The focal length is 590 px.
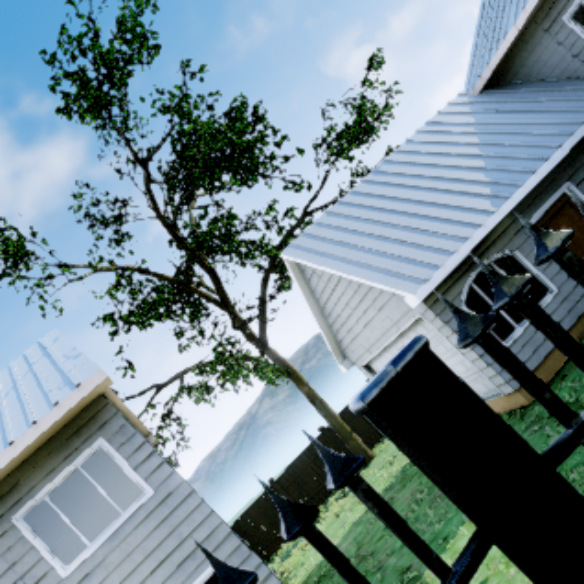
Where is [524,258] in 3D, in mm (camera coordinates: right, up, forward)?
(5181, 693, 13243)

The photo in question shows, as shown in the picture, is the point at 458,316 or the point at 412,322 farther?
the point at 412,322

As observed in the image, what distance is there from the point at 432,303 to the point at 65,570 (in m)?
8.69

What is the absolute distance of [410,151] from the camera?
55.5 feet

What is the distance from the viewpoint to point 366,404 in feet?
5.12

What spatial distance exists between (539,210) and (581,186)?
1.37 metres

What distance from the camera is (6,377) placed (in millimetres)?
14366

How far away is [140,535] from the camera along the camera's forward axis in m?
9.95

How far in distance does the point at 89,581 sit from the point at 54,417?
284 cm

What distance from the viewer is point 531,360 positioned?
12.4m

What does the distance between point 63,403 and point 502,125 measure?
1270 centimetres

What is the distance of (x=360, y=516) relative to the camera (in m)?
16.2

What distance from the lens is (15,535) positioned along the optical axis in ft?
31.8

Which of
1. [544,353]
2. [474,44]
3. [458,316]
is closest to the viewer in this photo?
[458,316]

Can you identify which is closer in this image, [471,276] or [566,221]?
[471,276]

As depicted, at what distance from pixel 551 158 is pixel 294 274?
22.4 ft

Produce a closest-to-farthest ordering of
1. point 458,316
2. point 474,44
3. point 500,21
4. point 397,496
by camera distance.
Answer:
point 458,316, point 397,496, point 500,21, point 474,44

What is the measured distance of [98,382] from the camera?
10.2 m

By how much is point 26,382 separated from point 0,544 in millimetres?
3874

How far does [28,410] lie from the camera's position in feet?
34.5

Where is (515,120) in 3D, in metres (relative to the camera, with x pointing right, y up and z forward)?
(5.76, 4.34, 15.62)

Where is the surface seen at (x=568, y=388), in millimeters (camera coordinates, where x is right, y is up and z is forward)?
(5317, -1903, 11209)

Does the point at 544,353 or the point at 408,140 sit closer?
the point at 544,353
